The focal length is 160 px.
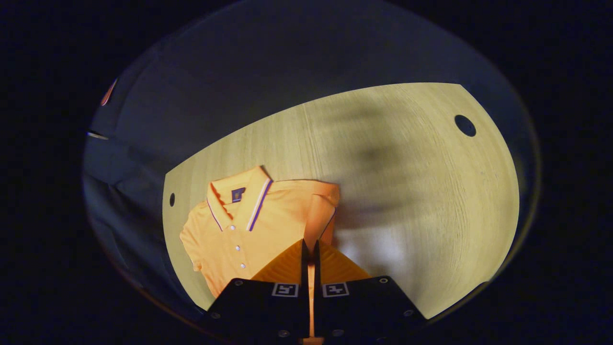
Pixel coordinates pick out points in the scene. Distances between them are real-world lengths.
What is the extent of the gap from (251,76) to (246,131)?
146 mm

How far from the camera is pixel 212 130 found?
0.300 meters

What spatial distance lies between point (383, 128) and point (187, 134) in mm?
426

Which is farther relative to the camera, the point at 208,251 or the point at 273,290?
the point at 208,251

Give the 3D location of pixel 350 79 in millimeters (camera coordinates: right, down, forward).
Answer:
(79, -203, 221)

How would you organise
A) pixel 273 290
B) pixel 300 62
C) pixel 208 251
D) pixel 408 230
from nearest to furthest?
pixel 273 290
pixel 408 230
pixel 300 62
pixel 208 251

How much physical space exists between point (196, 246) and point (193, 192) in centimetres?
15.4

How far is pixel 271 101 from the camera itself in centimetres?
26.0

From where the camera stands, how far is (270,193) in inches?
8.83

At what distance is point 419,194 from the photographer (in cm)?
15.8

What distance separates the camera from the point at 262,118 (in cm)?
30.4

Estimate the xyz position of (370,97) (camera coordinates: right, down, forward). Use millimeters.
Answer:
(115, -164, 231)

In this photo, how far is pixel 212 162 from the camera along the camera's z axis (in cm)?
31.5

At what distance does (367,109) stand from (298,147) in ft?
0.461

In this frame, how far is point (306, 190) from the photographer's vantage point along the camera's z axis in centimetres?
20.7

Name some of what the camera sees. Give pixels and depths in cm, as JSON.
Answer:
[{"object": "table", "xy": [421, 191], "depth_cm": 15.8}, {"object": "shirt", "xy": [249, 225], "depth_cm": 22.1}]

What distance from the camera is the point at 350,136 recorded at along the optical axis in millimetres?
219

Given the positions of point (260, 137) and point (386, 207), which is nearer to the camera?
point (386, 207)
